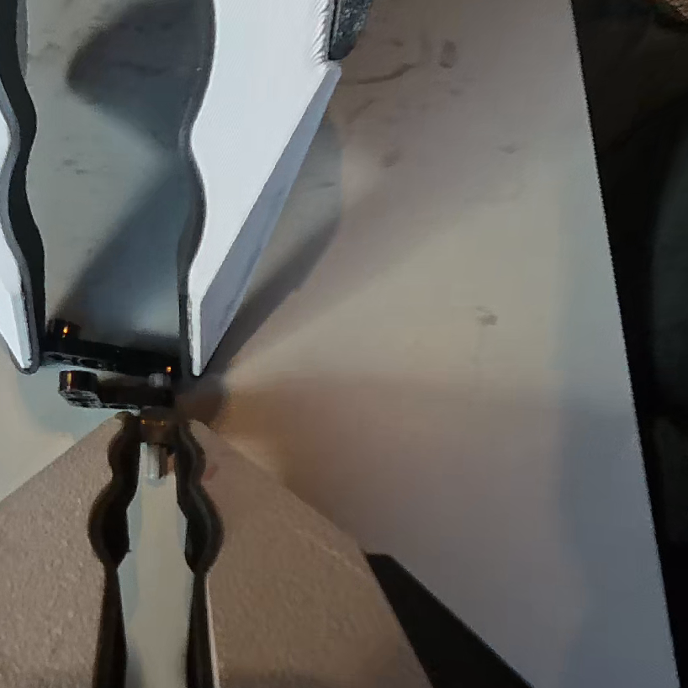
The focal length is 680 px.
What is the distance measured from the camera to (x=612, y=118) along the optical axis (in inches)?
12.39

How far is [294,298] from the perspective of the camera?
0.167 meters

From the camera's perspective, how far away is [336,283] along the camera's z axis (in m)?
0.171

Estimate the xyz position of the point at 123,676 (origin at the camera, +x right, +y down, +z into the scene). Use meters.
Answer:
(-0.045, 0.068, 0.123)

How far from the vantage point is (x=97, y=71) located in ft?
0.560

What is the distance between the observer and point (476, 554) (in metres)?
0.160

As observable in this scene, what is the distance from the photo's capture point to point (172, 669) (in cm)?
13.3

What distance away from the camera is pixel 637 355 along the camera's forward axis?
0.201 meters

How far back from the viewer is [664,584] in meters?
0.182

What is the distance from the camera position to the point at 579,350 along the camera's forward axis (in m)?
0.182
